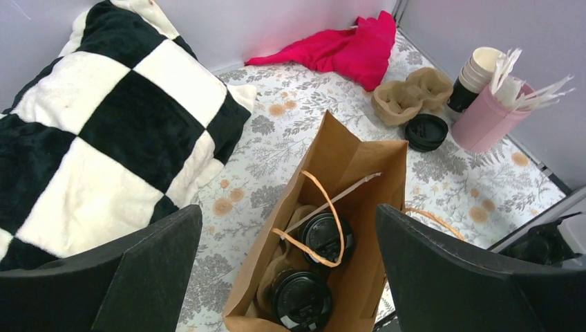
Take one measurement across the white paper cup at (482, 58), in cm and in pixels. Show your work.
Real size ~ 5.7 cm
Opposite edges: (472, 53), (495, 65)
Size in the image = sqrt((495 - 472)**2 + (65 - 53)**2) = 26 px
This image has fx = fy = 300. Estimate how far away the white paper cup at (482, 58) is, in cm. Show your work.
Depth = focal length * real size / size in the image = 300 * 5.7 / 26 = 65.8 cm
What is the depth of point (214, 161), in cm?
64.9
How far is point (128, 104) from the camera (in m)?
0.477
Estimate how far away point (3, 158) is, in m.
0.398
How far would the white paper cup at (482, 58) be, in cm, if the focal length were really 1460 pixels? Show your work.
Depth = focal length * real size / size in the image = 1460 * 5.7 / 26 = 320.1 cm
